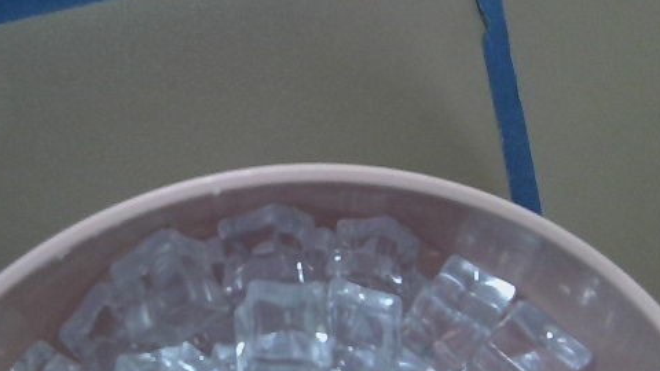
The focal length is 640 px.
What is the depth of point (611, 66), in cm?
22.4
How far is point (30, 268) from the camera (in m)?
0.12
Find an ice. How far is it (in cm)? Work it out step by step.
Pixel: (281, 323)
Edge pixels: (235, 333), (329, 333)
Span in pixels = 329 - 235 = 94 px
Real span ≈ 2.5 cm
Distance = focal length · real span / span in pixels = 640 · 2.5 / 94 = 17.0 cm
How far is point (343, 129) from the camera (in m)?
0.22
